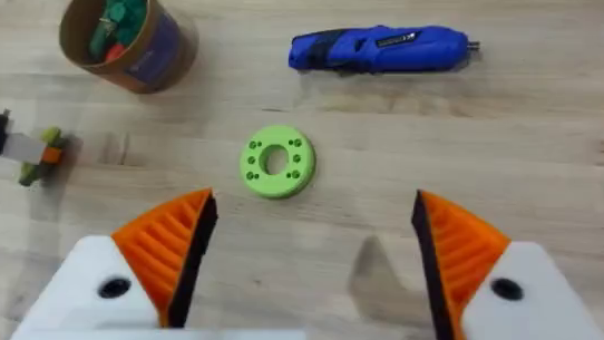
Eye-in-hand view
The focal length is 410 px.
- How far does the camera sit from the screwdriver near (380, 50)? (in centimeters)
= 45.8
- I need the actual distance from the screwdriver near (380, 50) to point (140, 7), not the on-screen one. (in centimeters)
= 30.6
- how far is it point (602, 12) to point (369, 226)
(in centimeters)
= 33.9
- In terms of distance to the camera, which is greater: point (490, 207) or point (138, 87)?
= point (138, 87)
